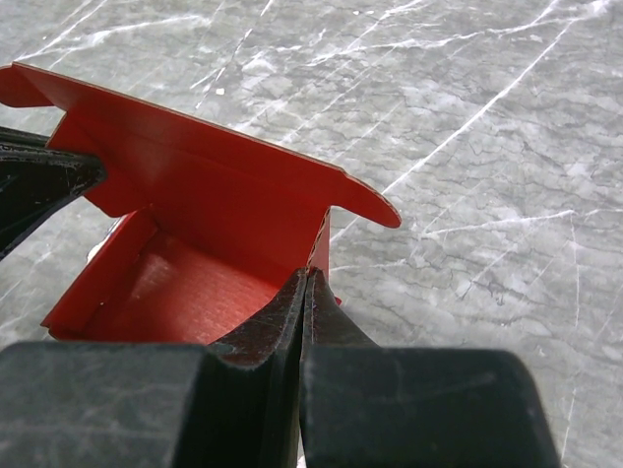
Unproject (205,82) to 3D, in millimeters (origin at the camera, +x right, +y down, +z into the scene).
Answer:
(-78, -112, 285)

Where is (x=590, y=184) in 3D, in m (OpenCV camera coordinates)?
(0.171, -0.030, 0.231)

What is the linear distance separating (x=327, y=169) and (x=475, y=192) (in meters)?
0.150

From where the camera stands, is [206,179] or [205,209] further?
[205,209]

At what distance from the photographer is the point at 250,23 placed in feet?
0.985

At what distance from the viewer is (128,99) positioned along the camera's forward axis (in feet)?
0.443

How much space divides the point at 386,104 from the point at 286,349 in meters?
0.226

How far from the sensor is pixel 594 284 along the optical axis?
0.696ft

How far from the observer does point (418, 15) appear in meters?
0.287

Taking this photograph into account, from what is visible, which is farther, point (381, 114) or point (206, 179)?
point (381, 114)

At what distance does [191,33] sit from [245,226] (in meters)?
0.206

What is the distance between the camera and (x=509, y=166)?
0.241 meters

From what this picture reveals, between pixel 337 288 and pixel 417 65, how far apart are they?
17.0 centimetres

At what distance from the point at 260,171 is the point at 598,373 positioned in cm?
20.2

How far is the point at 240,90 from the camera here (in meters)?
0.280

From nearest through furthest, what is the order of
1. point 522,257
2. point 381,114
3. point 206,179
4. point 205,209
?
point 206,179, point 205,209, point 522,257, point 381,114

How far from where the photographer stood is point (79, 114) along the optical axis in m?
0.157

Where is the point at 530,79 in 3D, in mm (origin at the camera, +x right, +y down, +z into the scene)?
(151, -106, 260)

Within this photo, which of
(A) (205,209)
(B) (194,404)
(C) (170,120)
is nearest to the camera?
(B) (194,404)

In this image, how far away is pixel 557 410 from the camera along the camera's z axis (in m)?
0.194

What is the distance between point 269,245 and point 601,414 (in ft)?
0.618

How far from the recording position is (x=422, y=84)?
0.875 ft

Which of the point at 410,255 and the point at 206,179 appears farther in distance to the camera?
the point at 410,255
